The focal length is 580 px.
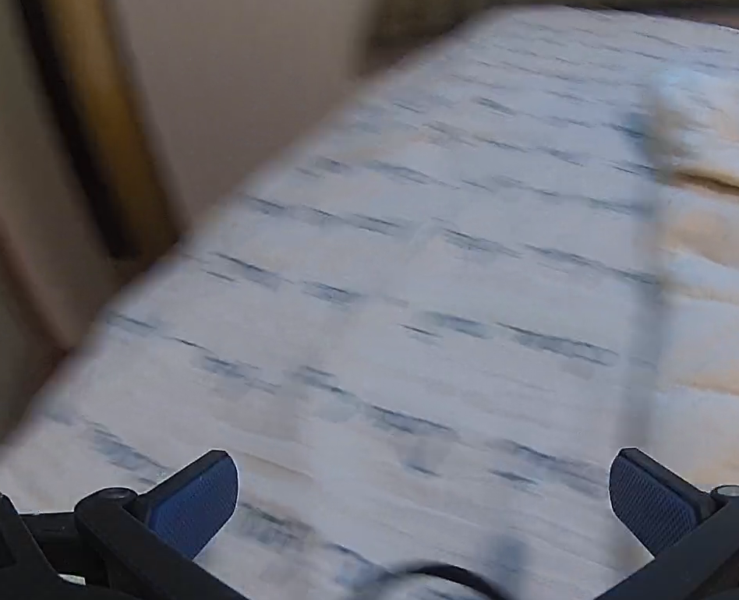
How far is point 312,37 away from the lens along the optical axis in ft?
2.983

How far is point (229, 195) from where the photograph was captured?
40.18 inches

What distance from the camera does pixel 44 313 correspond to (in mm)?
1045

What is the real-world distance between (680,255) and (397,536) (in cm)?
21.3

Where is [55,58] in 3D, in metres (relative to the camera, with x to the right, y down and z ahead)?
(-0.401, -0.304, 0.615)

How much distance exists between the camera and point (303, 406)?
25.2 centimetres

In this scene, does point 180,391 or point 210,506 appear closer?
point 210,506

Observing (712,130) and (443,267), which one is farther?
(712,130)

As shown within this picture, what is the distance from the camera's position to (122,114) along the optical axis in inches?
27.49

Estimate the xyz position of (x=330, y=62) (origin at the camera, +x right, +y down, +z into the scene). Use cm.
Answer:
(-7.3, -40.5, 94.0)

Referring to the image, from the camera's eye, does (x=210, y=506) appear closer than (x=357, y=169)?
Yes

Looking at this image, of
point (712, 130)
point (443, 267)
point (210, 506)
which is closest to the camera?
point (210, 506)

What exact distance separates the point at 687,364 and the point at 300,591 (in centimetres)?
18.1

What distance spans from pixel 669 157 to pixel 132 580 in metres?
0.384

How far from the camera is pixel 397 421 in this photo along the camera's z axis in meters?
0.240

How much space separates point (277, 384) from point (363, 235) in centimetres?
12.3

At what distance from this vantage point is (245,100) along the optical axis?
93.6 centimetres

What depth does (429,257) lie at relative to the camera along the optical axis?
1.069 feet

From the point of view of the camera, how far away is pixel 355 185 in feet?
1.321

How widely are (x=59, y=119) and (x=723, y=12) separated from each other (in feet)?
4.262

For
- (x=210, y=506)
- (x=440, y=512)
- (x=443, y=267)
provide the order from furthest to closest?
(x=443, y=267) → (x=440, y=512) → (x=210, y=506)

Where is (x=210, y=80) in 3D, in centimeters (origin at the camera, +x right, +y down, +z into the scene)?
(-26.8, -36.3, 89.9)

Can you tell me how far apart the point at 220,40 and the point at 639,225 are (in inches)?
30.64
